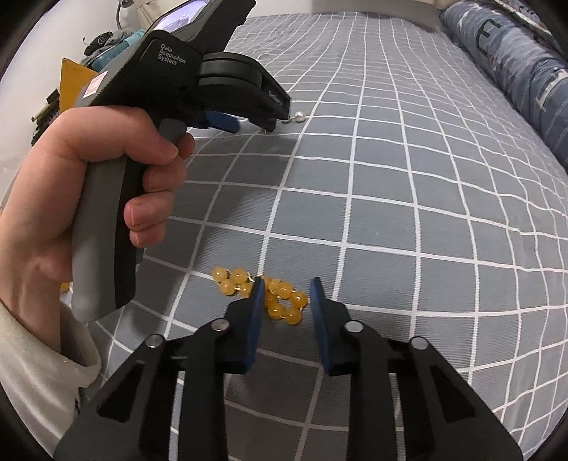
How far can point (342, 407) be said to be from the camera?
8.8 centimetres

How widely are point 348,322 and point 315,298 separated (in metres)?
0.026

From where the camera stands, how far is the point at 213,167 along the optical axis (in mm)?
184

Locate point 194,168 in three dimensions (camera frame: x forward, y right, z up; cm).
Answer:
(18.6, -9.0, 5.9)

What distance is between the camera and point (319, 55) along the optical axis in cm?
37.4

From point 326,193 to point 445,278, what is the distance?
10.3 centimetres

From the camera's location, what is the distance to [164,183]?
0.103 meters

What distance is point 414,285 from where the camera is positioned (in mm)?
115

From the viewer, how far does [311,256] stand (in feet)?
0.436

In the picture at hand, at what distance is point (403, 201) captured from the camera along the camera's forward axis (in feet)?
0.469

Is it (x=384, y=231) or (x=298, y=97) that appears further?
(x=298, y=97)

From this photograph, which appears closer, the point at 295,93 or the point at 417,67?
the point at 295,93

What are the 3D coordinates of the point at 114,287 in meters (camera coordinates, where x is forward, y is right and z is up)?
(0.079, -0.086, -0.027)

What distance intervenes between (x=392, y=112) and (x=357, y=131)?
0.070 meters

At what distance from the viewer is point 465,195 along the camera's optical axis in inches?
5.47

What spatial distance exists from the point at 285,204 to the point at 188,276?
0.085 m

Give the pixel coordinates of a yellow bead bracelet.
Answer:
(273,298)
